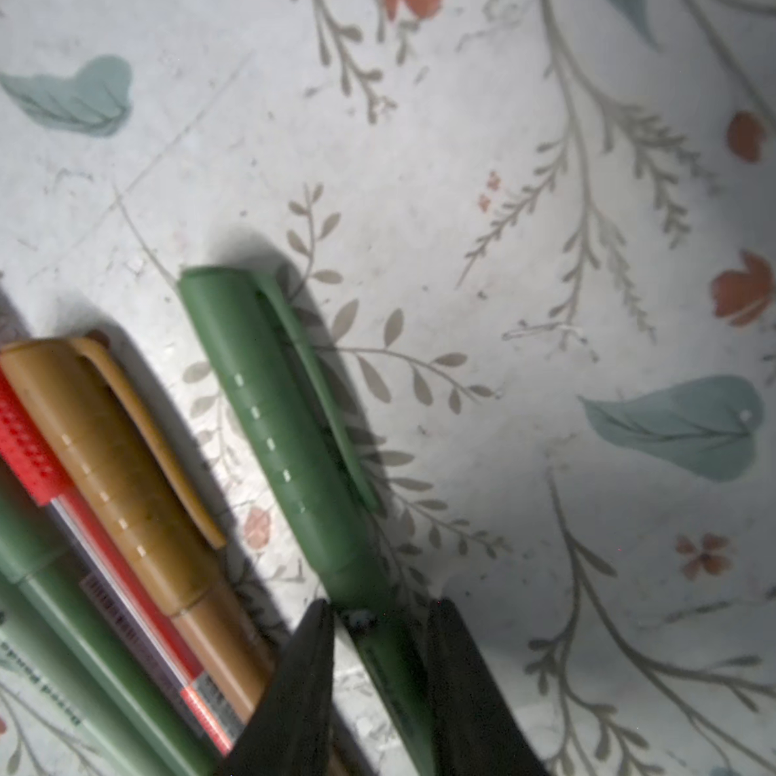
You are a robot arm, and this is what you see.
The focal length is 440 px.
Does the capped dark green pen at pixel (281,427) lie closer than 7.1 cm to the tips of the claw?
yes
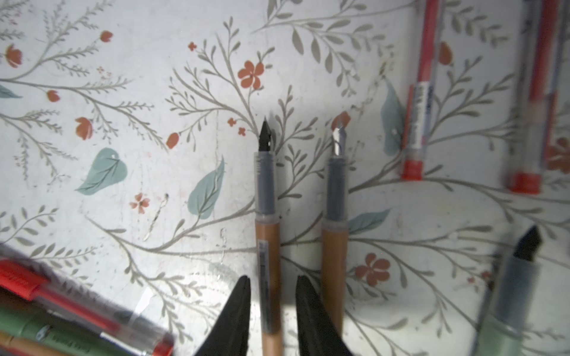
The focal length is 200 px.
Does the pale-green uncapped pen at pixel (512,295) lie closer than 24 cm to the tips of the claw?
yes
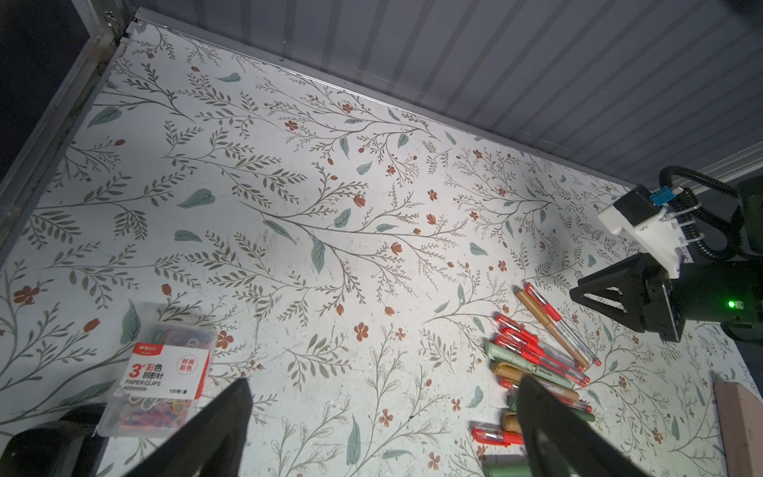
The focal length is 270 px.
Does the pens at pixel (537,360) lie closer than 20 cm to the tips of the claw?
no
